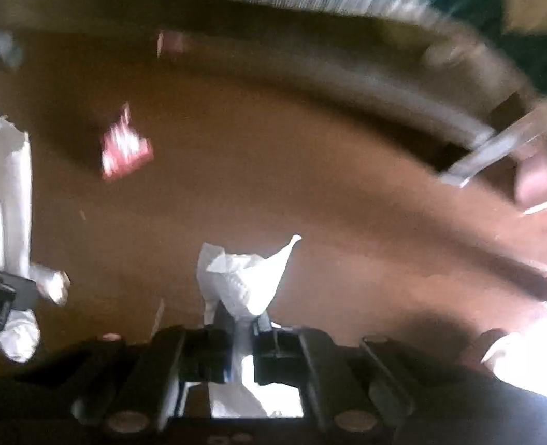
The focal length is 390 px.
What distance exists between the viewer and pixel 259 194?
382 millimetres

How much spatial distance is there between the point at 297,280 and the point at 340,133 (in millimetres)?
160

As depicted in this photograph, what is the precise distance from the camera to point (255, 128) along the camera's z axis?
392mm

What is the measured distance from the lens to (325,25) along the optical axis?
0.924ft

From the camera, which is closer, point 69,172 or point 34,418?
point 34,418

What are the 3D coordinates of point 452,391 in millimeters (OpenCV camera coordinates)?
(35, 32, 63)

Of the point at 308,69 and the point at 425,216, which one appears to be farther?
the point at 425,216

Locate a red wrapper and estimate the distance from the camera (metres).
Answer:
[124, 150], 0.352 metres

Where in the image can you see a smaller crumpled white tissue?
(247, 276)

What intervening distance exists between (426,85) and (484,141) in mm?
76

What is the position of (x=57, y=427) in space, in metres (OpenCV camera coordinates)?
(-0.034, 0.033, 0.048)

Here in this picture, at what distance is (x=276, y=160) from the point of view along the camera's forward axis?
0.388m

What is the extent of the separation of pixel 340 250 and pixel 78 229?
0.270 m

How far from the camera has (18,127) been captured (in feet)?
1.225

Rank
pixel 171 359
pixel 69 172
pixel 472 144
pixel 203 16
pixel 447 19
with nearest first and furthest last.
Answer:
pixel 171 359 < pixel 447 19 < pixel 203 16 < pixel 472 144 < pixel 69 172

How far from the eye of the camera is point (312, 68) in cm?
29.1

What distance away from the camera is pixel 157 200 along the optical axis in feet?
1.230

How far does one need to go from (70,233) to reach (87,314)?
0.086 m

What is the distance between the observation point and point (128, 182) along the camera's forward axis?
37.5 cm
